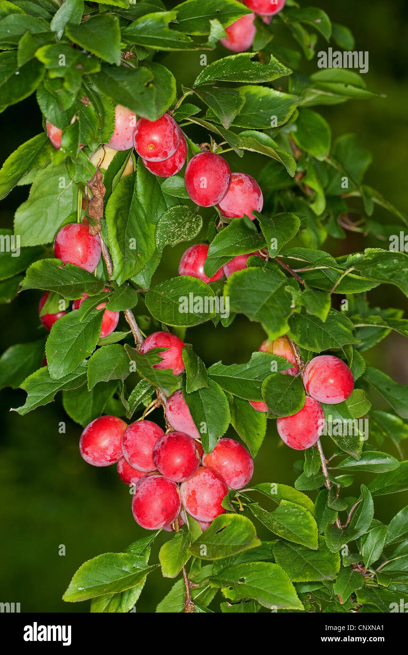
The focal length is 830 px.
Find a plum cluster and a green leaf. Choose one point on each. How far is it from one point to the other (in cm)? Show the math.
Plum cluster: at (168, 465), depth ≈ 47.8 cm
Green leaf: at (128, 231), depth ≈ 49.0 cm
Difference across the image ≈ 13.9 cm
Depth difference = 49.0 - 47.8 = 1.2 cm
Distance = √(difference across the image² + depth difference²) = √(13.9² + 1.2²) = 14.0 cm
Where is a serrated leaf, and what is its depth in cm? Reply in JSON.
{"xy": [48, 386], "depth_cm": 50.1}
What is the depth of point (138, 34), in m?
0.439
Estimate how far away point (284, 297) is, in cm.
44.7
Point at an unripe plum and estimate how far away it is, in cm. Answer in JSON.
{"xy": [302, 426], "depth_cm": 49.7}
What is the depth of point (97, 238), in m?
0.516
